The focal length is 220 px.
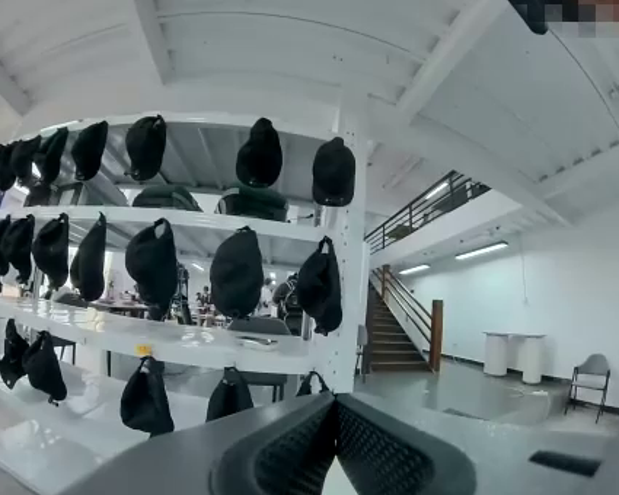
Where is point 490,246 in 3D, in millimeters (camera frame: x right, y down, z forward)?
(3076, -127, 3109)

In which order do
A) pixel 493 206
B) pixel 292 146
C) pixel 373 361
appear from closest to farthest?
1. pixel 292 146
2. pixel 493 206
3. pixel 373 361

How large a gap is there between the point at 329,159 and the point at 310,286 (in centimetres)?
40.8

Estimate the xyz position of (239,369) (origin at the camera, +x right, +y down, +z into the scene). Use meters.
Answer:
(-0.210, 0.344, 0.562)

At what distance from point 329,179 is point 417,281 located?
5464mm

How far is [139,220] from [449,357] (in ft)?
17.577

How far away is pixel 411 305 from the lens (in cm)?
403.9

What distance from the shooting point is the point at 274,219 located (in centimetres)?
94.8

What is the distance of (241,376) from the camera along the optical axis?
0.549 meters

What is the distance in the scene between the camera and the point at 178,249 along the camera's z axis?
45.10 inches

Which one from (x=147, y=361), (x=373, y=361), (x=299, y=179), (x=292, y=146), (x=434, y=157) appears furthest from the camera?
(x=373, y=361)

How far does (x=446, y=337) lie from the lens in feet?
13.307

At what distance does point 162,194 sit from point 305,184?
680 millimetres

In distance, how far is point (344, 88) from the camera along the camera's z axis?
1.534m

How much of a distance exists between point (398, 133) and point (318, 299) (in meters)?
1.600

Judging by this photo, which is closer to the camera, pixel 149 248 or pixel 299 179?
pixel 149 248

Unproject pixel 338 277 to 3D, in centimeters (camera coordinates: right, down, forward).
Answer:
(8.3, 8.4, 61.9)

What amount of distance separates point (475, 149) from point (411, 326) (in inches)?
135.00

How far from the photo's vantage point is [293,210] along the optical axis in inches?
55.96

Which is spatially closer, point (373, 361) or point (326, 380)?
point (326, 380)

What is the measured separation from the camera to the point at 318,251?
67.3 cm

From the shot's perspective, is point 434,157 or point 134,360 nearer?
point 134,360

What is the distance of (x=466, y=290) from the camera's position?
12.690 feet
